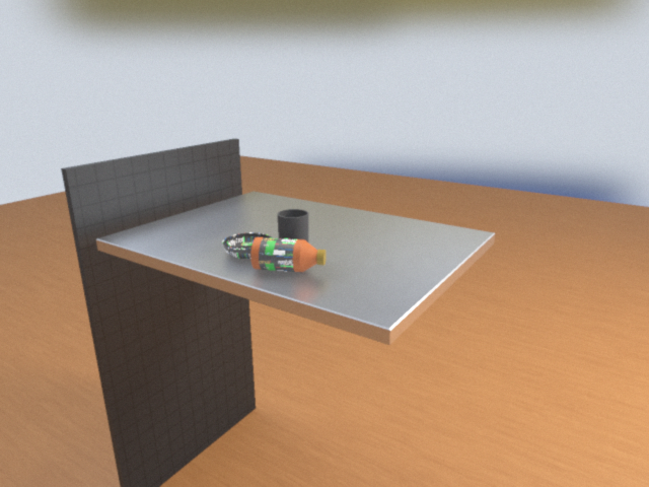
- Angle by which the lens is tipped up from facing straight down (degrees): 70
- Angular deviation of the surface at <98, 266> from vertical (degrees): 0
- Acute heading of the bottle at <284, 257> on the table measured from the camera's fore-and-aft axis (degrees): 80
